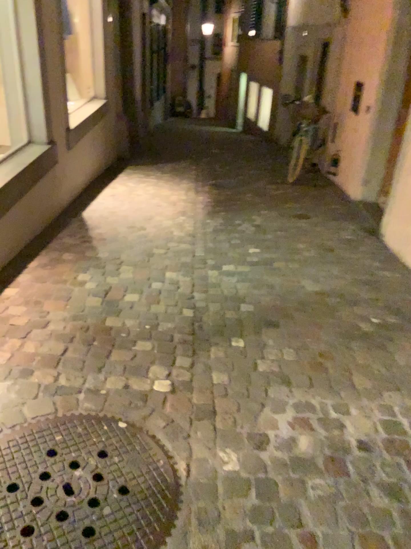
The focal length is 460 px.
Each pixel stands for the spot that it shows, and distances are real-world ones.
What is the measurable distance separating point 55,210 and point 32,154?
630 mm

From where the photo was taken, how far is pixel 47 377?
76.8 inches

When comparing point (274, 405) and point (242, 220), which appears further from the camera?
point (242, 220)

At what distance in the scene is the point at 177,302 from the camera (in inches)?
108

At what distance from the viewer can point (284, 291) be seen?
9.80 ft

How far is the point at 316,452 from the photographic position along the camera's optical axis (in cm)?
169

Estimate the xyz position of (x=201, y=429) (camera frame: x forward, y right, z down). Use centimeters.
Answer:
(176, -1, 62)

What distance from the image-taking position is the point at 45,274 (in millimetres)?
2873

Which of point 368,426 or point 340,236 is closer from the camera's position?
point 368,426

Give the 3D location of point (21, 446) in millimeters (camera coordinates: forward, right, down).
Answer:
(1600, -643, 622)

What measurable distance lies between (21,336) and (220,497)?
125 centimetres

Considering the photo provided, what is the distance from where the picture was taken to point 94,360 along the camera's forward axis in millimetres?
2102

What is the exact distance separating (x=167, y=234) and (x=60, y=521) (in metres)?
2.82

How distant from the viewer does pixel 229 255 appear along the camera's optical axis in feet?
11.8

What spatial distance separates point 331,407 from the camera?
1.93m

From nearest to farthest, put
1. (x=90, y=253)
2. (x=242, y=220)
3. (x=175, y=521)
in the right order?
1. (x=175, y=521)
2. (x=90, y=253)
3. (x=242, y=220)

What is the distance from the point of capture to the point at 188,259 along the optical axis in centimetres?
344

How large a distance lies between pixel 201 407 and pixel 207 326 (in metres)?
0.69

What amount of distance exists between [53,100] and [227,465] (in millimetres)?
3169

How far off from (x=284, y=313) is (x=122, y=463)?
142 cm

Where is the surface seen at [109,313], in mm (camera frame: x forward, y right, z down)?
(2516, -527, 246)

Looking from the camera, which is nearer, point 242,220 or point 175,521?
point 175,521

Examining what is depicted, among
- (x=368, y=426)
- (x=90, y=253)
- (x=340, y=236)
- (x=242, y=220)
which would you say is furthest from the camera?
(x=242, y=220)
